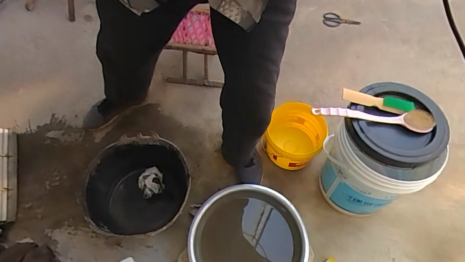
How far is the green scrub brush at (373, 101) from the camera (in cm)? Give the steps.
Opposite edges: (342, 92), (414, 109)
Physical span parallel to the image plane: about 22.0 cm
Apparent span = sqrt((414 - 342)^2 + (109 - 92)^2) = 74 px
Focal length: about 310 px
Depth = focal length * physical span / apparent span = 310 * 22.0 / 74 = 92.2 cm
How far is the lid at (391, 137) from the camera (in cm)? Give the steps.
Opposite edges: (344, 125), (448, 125)
Physical span parallel to the image plane: about 30.2 cm
Apparent span = 448 - 344 = 104 px
Depth = focal length * physical span / apparent span = 310 * 30.2 / 104 = 90.0 cm
